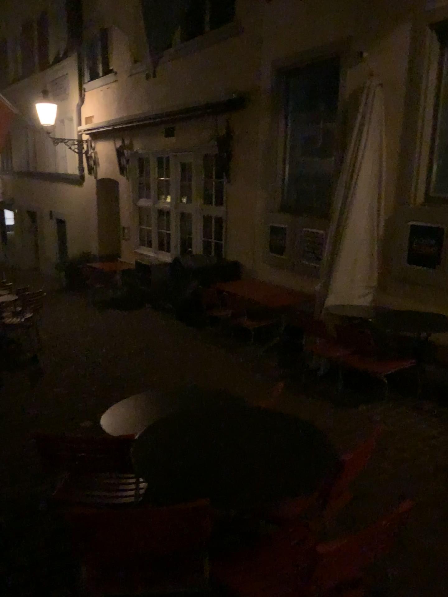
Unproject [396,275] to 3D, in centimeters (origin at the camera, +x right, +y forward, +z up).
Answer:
(170, 489, 16)

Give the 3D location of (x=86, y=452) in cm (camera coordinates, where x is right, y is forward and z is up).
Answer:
(-57, 209, -67)

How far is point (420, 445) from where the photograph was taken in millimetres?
3467

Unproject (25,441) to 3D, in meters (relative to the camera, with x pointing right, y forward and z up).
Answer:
(-1.43, 3.61, -1.08)

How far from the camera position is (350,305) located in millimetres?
4996

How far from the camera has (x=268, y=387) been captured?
4676 millimetres

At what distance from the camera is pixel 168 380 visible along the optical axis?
499 centimetres

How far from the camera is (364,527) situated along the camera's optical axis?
259 centimetres

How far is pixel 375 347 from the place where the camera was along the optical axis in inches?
182

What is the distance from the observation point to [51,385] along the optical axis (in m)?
4.90

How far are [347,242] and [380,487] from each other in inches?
101

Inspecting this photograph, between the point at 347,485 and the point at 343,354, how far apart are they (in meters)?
2.32

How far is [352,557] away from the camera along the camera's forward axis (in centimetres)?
145

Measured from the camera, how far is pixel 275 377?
491cm
